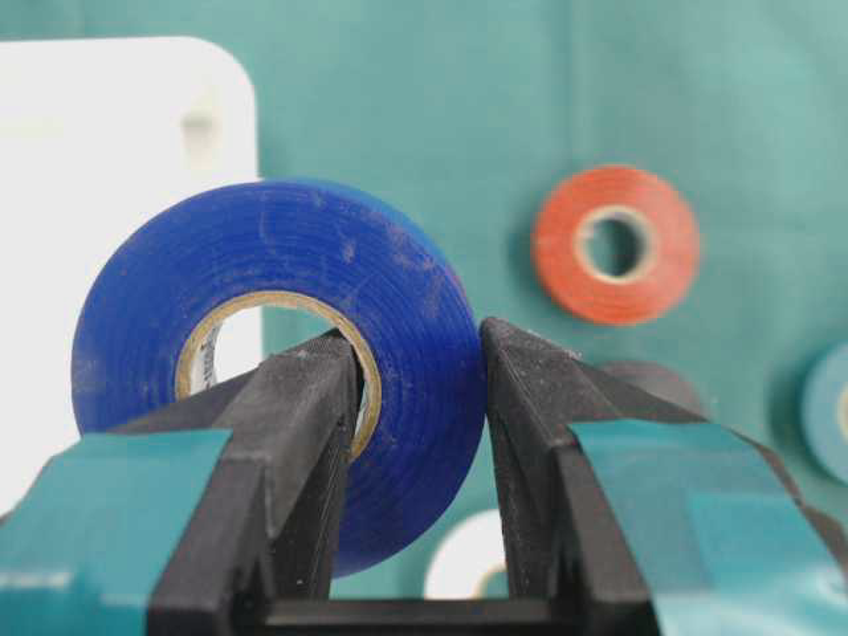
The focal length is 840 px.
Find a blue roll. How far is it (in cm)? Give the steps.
Pixel: (826, 387)
Edge pixels: (824, 355), (824, 468)
Size in pixels = 468 − 355 = 113 px
Actual size ≈ 5.3 cm
Depth = focal length × actual size ÷ size in pixels = 840 × 5.3 ÷ 113 = 39.4 cm
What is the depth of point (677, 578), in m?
0.069
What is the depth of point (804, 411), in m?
0.397
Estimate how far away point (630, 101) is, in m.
0.427
